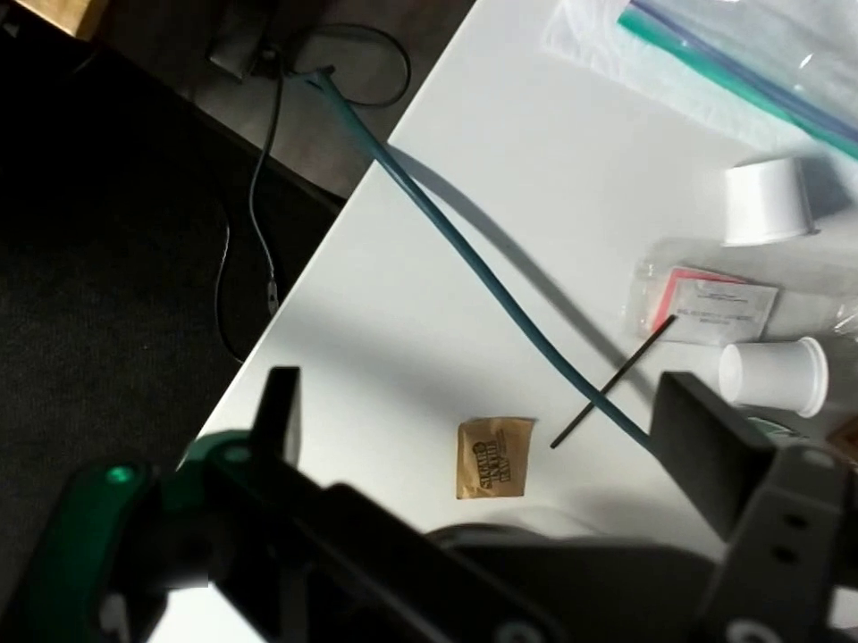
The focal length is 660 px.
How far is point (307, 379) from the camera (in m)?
0.450
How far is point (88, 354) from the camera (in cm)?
139.3
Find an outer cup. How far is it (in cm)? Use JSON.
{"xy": [770, 373], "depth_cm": 39.6}
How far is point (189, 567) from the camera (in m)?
0.114
